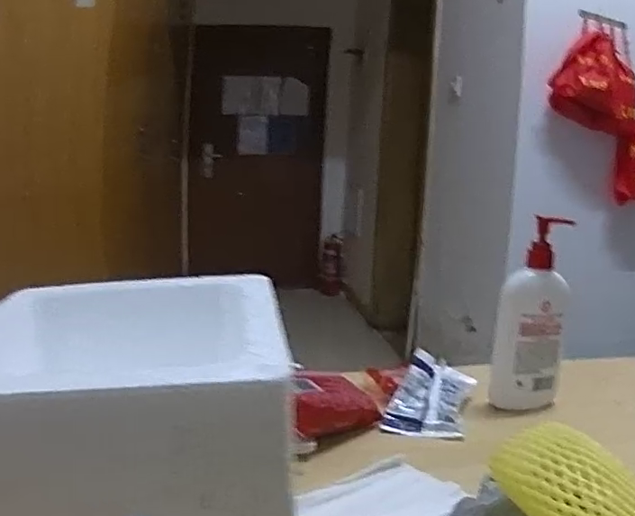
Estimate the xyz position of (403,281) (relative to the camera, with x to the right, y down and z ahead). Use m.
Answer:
(0.503, 0.135, 3.217)

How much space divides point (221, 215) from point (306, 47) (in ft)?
4.707

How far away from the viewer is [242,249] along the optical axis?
4.238m

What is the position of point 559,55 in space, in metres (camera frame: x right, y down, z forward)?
(0.760, -0.703, 1.629)

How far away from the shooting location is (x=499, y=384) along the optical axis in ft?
1.721

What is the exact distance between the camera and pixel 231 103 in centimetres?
406.3

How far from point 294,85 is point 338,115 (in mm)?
415

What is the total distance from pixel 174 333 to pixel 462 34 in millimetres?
2108

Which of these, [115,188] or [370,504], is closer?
[370,504]

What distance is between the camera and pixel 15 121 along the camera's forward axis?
1.525 metres

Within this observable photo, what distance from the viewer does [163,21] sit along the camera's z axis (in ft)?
8.308

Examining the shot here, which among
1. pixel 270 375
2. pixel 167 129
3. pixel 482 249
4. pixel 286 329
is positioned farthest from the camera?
pixel 286 329

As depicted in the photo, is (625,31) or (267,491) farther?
(625,31)

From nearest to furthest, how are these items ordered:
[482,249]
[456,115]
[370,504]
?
[370,504]
[482,249]
[456,115]

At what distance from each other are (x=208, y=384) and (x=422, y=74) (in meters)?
2.843

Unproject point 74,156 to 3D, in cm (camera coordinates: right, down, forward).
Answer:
(-74.6, -33.5, 157.6)

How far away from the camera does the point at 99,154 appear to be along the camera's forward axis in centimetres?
159.0

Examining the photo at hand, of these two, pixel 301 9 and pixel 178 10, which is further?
pixel 301 9

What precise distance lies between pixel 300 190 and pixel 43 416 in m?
4.096

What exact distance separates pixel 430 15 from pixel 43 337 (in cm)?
262.2

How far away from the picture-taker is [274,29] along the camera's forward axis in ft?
13.160

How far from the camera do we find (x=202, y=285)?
348mm

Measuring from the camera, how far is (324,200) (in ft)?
14.038
